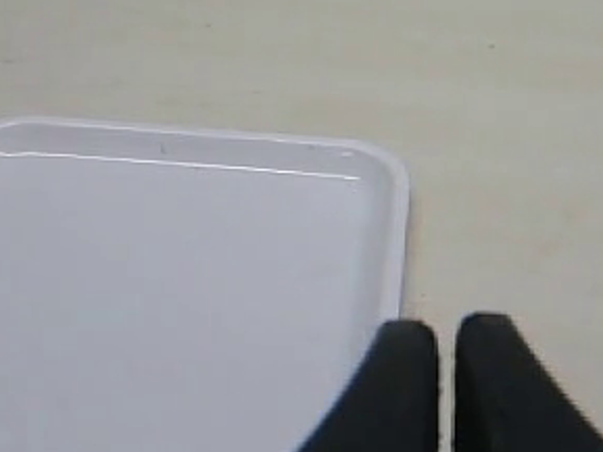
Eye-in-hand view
The camera sees the point at column 165, row 201 at a depth of 45 centimetres.
The straight-line distance between the point at column 101, row 434 and the point at column 336, row 290 is 10 centimetres.
Looking through the camera, the point at column 101, row 434 is about 36 centimetres away.
In camera coordinates, the point at column 297, row 303 has a depth of 40 centimetres.
From the lens, the point at column 382, row 375 is about 10 centimetres away.
Straight-line distance, the point at column 165, row 201 to the point at column 297, row 303: 8 centimetres.
The point at column 460, row 123 is at a depth of 50 centimetres.
